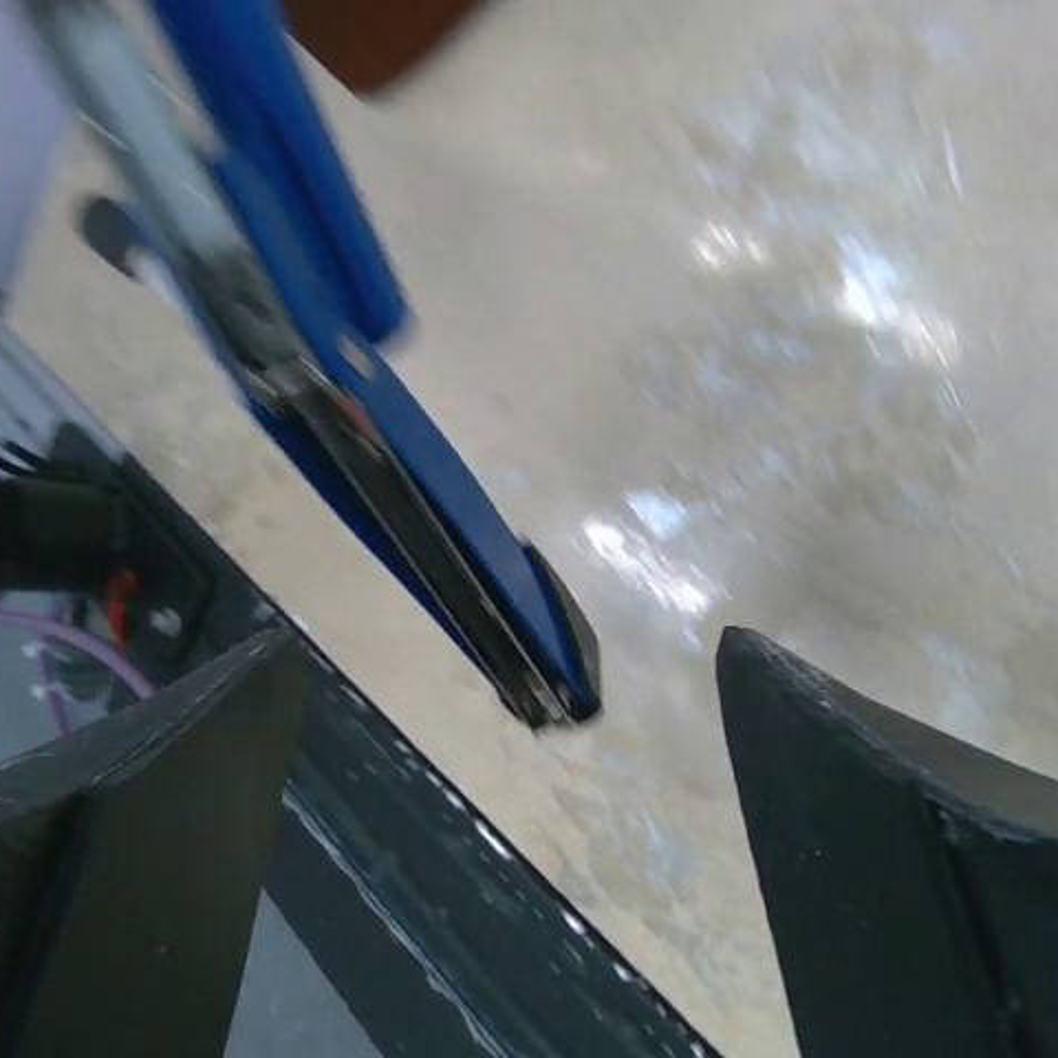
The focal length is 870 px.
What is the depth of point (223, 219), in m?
0.139
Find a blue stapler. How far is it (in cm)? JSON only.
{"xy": [258, 230], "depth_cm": 14.5}
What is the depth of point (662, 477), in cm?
30.8
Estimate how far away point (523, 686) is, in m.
0.223
